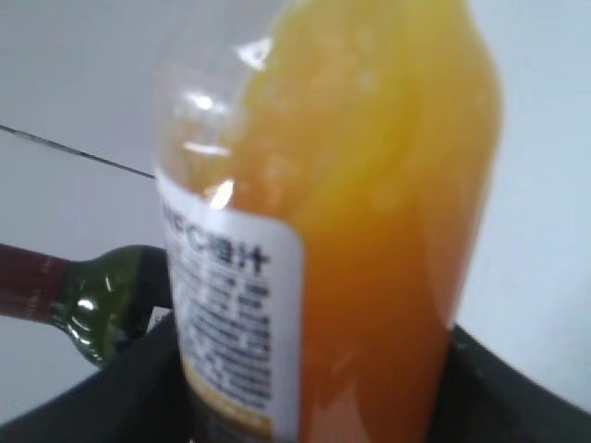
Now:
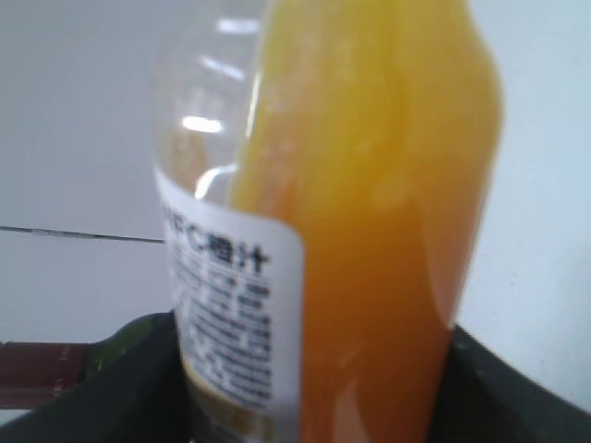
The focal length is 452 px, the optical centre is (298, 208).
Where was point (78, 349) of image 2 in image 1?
[60, 264]
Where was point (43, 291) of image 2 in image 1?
[18, 198]
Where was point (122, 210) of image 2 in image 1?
[117, 135]
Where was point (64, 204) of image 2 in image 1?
[57, 114]
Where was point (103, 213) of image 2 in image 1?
[97, 133]
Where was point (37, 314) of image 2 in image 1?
[7, 221]
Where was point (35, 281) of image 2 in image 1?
[11, 187]
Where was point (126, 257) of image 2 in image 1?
[112, 184]
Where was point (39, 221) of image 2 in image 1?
[27, 125]
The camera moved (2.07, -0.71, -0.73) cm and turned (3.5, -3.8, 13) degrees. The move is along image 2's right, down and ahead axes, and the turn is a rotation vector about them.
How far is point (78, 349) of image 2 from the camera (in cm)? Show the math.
Same point in image 1: (60, 264)
Lens distortion: small
Corrected for the turn = (60, 264) rotated by (-3.5, 3.8, -13) degrees = (115, 338)
Parallax in x = 115 − 78 = 37 px
Pixels from centre = 115 − 298 = -183 px
Depth = (focal length × move right − pixels from centre × move ahead) / parallax = (452 × 2.07 − (-183) × (-0.73)) / 37 = (935.64 − 133.59) / 37 = 802.05 / 37 = 21.7 cm
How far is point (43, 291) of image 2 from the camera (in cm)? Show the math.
Same point in image 1: (18, 198)
Lens distortion: small
Corrected for the turn = (18, 198) rotated by (-3.5, 3.8, -13) degrees = (64, 283)
Parallax in x = 64 − 43 = 21 px
Pixels from centre = 64 − 298 = -234 px
Depth = (focal length × move right − pixels from centre × move ahead) / parallax = (452 × 2.07 − (-234) × (-0.73)) / 21 = (935.64 − 170.82) / 21 = 764.82 / 21 = 36.4 cm
